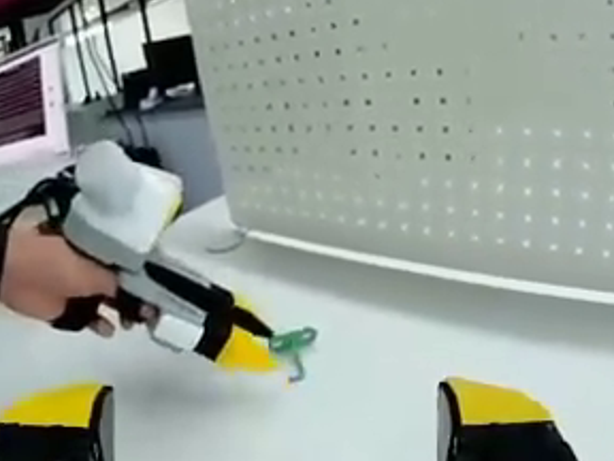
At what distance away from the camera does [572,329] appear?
32.9cm

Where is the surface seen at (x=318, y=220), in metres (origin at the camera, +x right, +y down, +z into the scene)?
(0.014, -0.011, 0.524)

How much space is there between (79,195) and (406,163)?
290 mm

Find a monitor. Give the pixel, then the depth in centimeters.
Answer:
(18, 90), 73.0 centimeters

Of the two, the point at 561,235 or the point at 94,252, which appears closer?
the point at 94,252

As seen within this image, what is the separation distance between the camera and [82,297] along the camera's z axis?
0.30 m

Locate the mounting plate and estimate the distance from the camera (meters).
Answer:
(546, 77), 0.305 meters

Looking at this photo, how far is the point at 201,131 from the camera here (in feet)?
7.37

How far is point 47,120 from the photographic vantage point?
2.382 feet

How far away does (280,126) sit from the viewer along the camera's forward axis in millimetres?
498

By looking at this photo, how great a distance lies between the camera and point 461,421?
0.09 metres

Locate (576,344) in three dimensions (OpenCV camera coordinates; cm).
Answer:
(21.8, 9.8, 31.1)

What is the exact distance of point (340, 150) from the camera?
0.46 metres

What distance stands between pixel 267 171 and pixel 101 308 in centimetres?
25.4

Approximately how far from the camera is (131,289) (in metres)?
0.29

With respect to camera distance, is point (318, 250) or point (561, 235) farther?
point (318, 250)

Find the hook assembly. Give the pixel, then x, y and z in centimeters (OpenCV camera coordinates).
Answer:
(288, 344), at (-1.5, 9.8, 37.9)

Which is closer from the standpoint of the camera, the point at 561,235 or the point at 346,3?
the point at 561,235

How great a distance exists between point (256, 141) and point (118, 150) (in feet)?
0.90

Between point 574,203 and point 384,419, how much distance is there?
0.23 m
